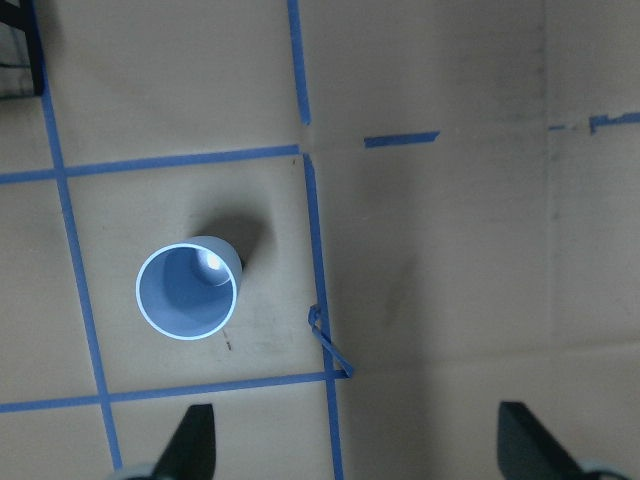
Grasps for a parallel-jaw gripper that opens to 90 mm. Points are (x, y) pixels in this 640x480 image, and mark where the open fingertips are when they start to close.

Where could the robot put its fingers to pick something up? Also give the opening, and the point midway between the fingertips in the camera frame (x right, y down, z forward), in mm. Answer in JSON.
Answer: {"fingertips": [[151, 251], [234, 317]], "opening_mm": 90, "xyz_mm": [-112, 39, 397]}

